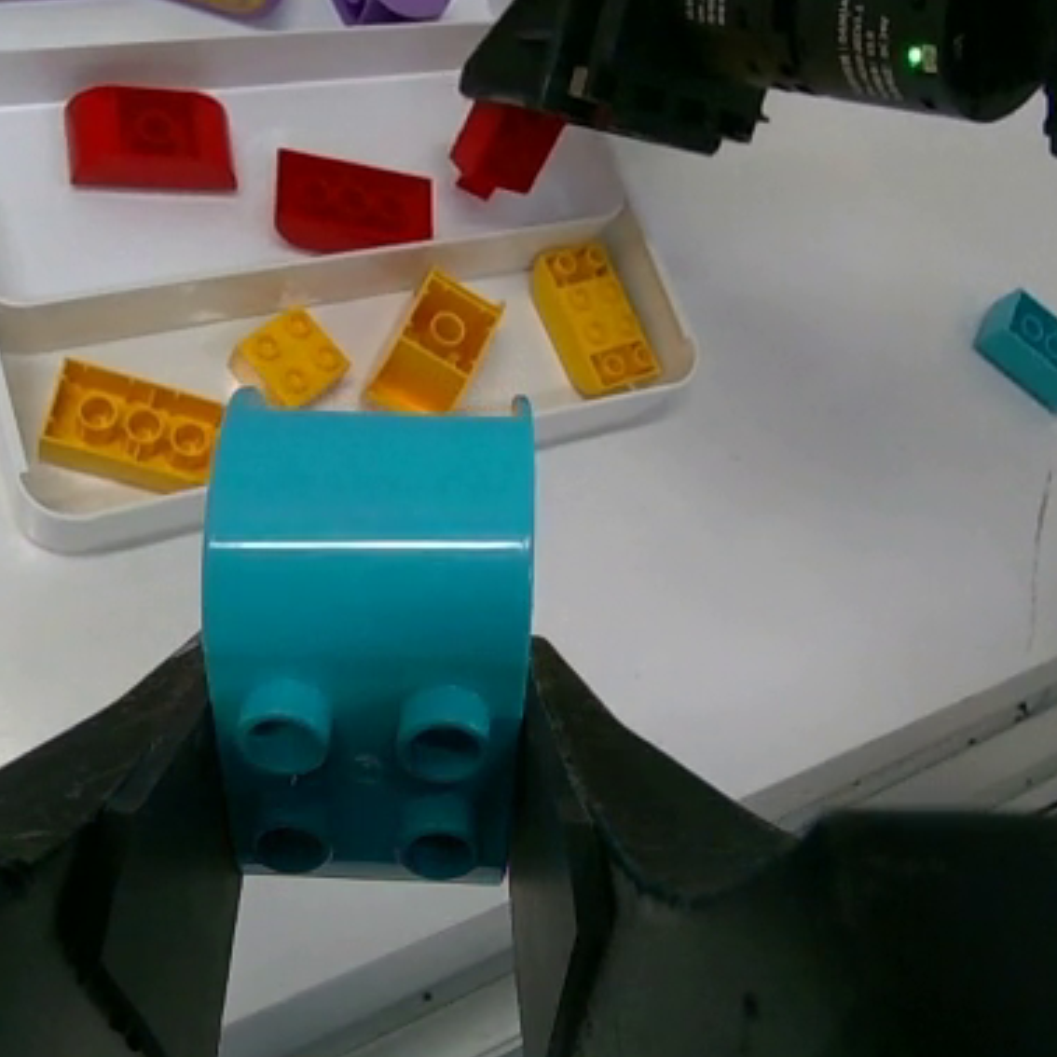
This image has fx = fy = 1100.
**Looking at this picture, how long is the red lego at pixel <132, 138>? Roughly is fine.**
about 6 cm

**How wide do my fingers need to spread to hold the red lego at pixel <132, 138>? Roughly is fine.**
about 4 cm

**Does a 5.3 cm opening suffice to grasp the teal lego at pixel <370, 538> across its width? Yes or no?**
yes

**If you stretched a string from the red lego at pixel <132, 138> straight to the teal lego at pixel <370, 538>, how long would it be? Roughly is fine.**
about 35 cm

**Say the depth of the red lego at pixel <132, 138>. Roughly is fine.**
about 41 cm

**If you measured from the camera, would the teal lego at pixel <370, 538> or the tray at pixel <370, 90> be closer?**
the teal lego

